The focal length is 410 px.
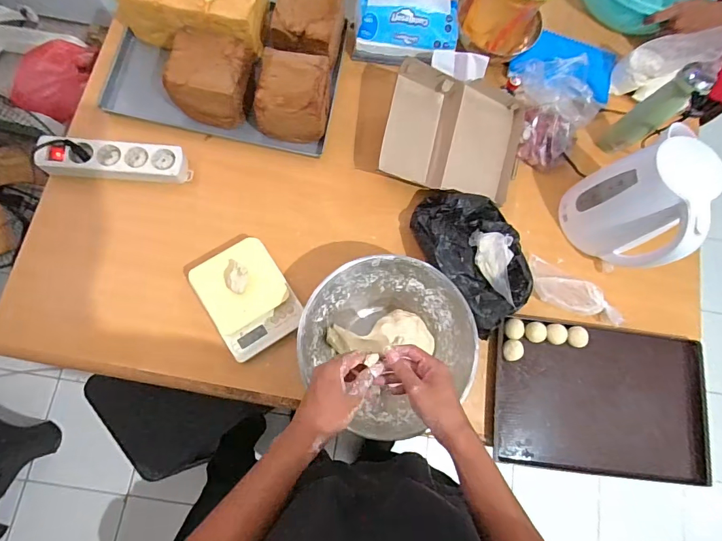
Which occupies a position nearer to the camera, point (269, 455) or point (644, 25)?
point (269, 455)

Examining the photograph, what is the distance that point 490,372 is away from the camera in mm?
704

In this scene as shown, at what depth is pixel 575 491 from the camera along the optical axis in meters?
1.380

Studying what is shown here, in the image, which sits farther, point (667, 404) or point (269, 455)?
point (667, 404)

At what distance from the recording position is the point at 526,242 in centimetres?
77.8

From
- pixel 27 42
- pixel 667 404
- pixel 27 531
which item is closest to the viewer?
pixel 667 404

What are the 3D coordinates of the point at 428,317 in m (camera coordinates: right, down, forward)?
(0.115, 0.079, 0.701)

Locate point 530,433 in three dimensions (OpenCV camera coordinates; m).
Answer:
(0.286, 0.275, 0.695)

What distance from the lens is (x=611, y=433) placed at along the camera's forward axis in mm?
707

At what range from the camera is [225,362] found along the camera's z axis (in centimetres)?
68.0

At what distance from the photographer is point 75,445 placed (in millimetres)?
1288

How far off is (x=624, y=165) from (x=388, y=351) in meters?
0.479

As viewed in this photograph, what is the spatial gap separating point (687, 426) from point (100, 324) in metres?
0.999

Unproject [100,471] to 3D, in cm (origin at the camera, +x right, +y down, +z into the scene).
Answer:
(-82.6, 63.8, 130.9)

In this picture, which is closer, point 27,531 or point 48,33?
point 27,531

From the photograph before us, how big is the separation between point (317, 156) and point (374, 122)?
0.140 m

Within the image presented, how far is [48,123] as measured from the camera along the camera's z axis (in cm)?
120.6

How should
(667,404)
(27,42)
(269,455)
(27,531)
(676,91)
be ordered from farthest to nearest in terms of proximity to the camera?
(27,42), (27,531), (667,404), (676,91), (269,455)

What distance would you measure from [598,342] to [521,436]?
21.6cm

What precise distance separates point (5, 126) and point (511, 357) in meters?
1.397

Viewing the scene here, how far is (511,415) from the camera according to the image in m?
0.697

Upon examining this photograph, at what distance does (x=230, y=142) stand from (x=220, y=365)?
39.7 cm

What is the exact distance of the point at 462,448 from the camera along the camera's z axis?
458 mm
